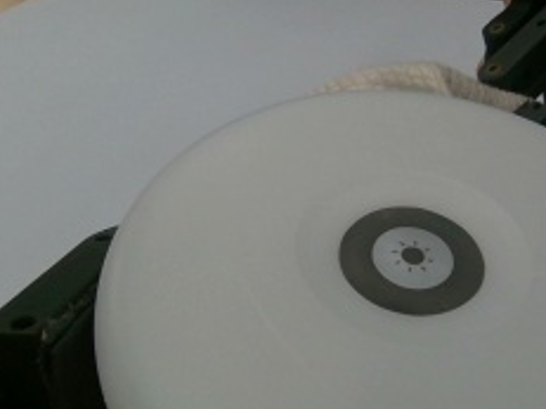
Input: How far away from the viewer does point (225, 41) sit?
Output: 39 cm
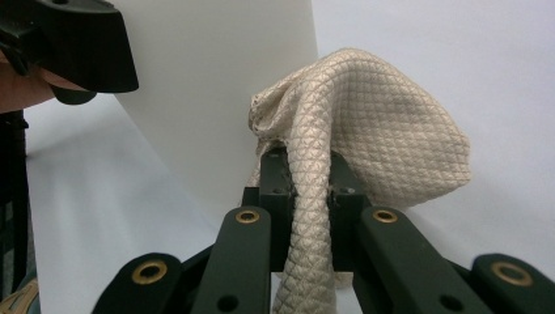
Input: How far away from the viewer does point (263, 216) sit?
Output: 7 cm
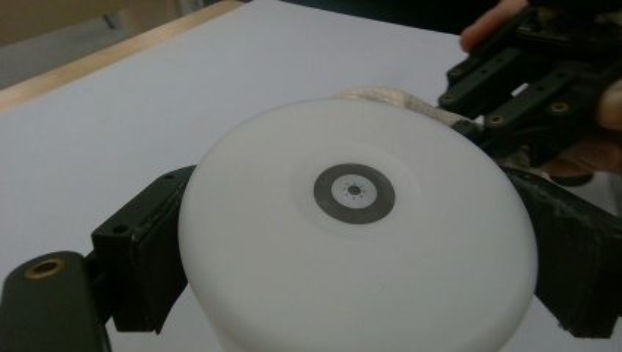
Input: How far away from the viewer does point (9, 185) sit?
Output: 24 cm
